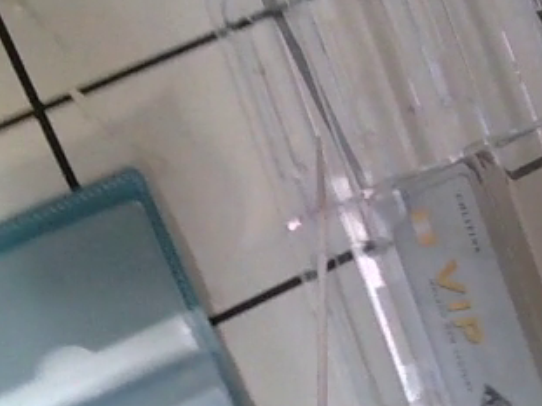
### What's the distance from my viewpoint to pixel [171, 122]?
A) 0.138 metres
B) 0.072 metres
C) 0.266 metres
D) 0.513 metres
C)

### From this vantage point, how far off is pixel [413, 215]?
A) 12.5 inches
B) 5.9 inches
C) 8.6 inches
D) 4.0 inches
C)

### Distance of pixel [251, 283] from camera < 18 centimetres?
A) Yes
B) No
B)

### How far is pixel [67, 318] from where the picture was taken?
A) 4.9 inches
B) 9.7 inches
B)

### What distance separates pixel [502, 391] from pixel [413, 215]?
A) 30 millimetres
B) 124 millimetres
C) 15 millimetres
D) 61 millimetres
D)

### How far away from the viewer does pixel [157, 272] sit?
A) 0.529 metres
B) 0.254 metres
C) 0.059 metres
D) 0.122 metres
B)

